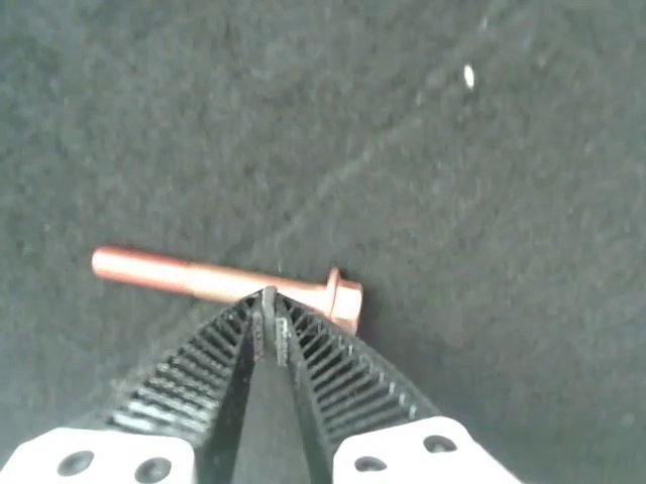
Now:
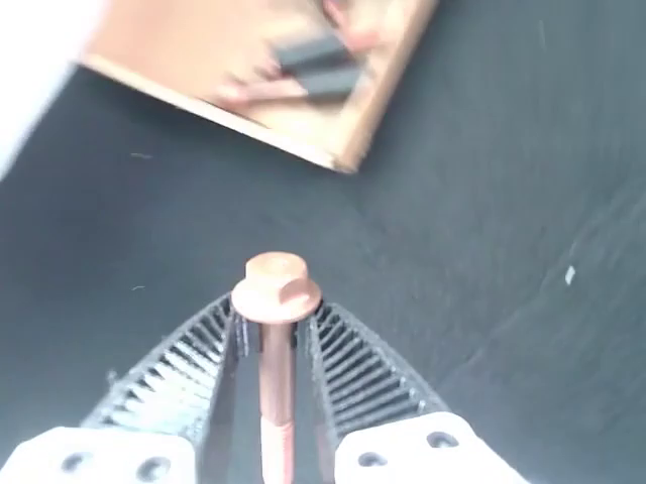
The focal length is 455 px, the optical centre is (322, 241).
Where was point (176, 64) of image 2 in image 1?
out of view
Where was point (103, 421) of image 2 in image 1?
on the gripper
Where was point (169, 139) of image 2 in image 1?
out of view
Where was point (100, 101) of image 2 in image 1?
out of view
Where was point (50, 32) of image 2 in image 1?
out of view
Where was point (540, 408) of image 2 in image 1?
[403, 255]
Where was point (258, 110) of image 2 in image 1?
out of view
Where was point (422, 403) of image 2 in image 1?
on the gripper
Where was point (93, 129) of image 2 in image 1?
out of view
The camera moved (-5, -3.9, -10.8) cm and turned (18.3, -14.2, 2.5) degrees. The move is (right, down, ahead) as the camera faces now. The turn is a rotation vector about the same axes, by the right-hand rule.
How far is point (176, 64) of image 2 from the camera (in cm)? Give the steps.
In image 1: out of view, so can't triangulate
Depth by eye ≈ 24.7 cm
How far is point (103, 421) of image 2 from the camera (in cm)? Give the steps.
In image 1: it moves with the camera, so can't triangulate
Depth by eye ≈ 7.9 cm
